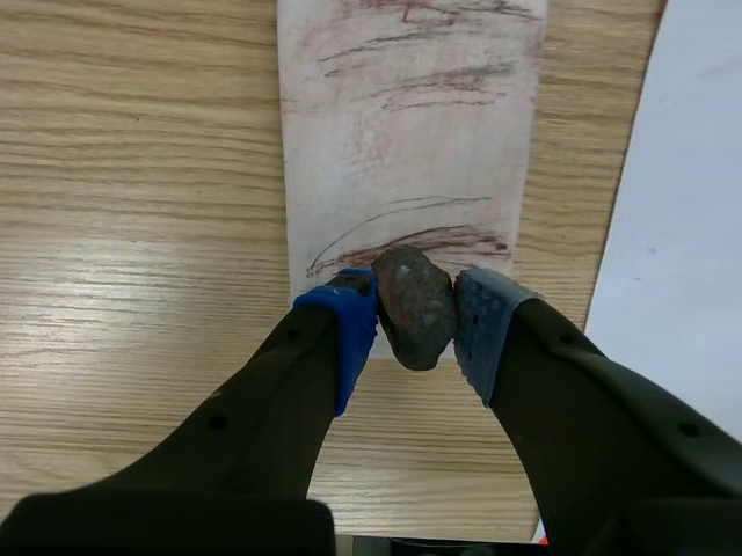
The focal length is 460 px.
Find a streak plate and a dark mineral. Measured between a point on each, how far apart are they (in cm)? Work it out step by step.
Streak plate: pixel (412, 129), depth ≈ 10.5 cm
Dark mineral: pixel (416, 304), depth ≈ 11.6 cm
Difference across the image ≈ 4.1 cm
Depth difference = 11.6 - 10.5 = 1.1 cm
Total distance = √(difference across the image² + depth difference²) = √(4.1² + 1.1²) = 4.2 cm
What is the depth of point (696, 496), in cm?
6.1
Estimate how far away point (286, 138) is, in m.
0.107
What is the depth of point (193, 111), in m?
0.118
